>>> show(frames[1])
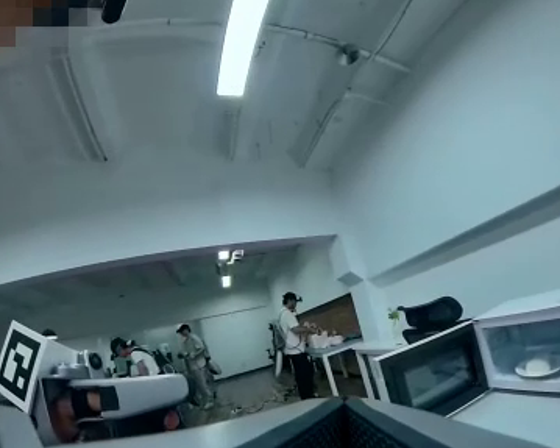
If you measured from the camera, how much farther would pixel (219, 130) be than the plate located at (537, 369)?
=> Around 257 cm
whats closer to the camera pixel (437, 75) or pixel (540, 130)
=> Pixel (540, 130)
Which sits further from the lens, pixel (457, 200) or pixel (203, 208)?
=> Pixel (203, 208)
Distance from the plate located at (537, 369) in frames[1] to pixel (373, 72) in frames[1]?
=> Around 248 cm
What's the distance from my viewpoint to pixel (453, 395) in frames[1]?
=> Around 42 cm
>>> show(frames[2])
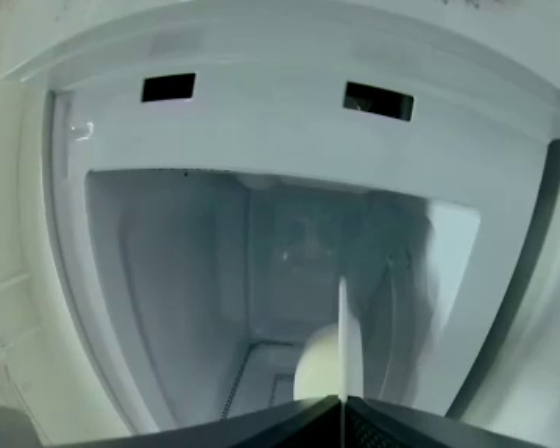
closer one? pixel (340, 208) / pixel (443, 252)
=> Pixel (443, 252)
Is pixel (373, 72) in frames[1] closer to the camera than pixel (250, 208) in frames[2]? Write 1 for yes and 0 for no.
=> 0
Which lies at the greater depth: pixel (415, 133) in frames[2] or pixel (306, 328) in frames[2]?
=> Pixel (306, 328) in frames[2]
